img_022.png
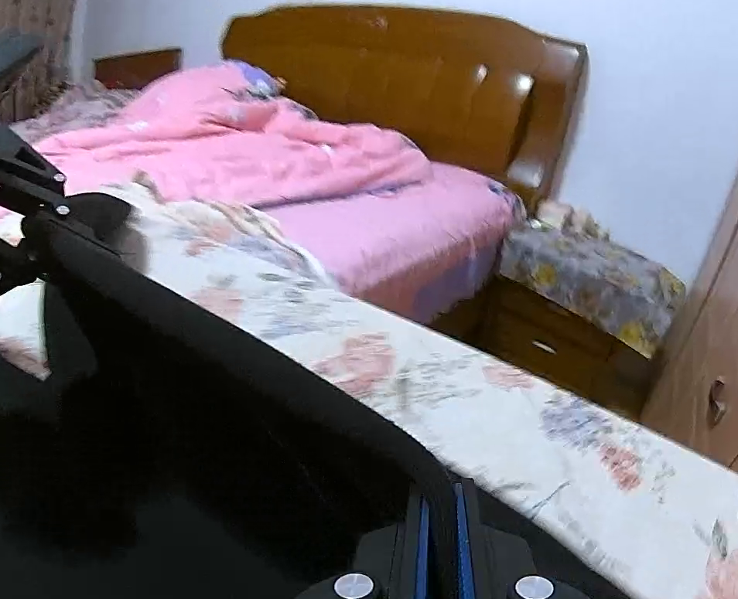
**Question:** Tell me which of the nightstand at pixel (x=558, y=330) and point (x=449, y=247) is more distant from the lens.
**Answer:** the nightstand at pixel (x=558, y=330)

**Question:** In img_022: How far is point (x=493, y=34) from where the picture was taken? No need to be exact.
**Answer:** 1.5 meters

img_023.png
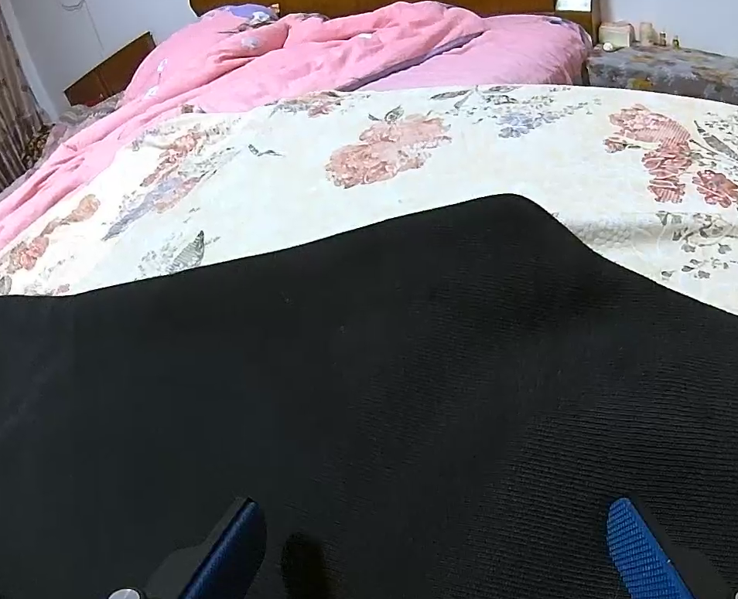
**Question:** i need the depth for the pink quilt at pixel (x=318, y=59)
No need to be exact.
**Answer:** 1.0 meters

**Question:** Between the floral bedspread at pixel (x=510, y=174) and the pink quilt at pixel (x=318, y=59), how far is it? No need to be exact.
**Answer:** 0.9 meters

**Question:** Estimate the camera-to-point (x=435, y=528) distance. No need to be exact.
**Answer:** 0.1 meters

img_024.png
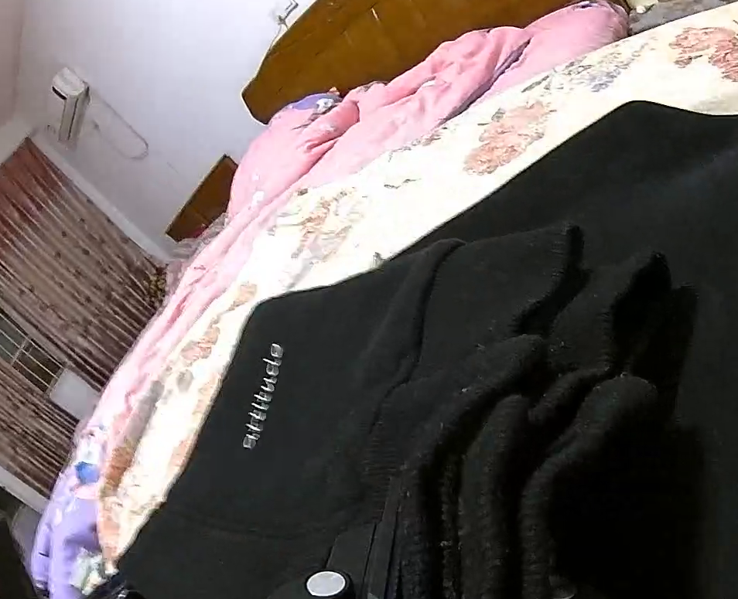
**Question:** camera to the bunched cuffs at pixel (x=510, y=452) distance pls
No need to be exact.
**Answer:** 0.1 meters

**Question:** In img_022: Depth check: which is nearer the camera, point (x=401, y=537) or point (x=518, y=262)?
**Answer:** point (x=401, y=537)

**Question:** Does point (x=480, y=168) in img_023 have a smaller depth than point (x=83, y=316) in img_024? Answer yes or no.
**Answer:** yes

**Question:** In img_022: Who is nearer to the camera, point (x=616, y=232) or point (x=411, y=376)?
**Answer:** point (x=411, y=376)

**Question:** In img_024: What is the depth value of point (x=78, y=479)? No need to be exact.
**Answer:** 0.8 meters

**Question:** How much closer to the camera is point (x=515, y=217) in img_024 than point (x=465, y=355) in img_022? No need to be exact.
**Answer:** 0.2 meters

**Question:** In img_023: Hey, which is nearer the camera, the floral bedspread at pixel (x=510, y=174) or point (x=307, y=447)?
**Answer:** point (x=307, y=447)

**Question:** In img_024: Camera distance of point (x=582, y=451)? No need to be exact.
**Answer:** 0.1 meters

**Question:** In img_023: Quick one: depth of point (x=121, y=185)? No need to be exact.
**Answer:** 0.5 meters

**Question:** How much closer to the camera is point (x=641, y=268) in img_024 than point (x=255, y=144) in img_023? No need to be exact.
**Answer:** 0.3 meters

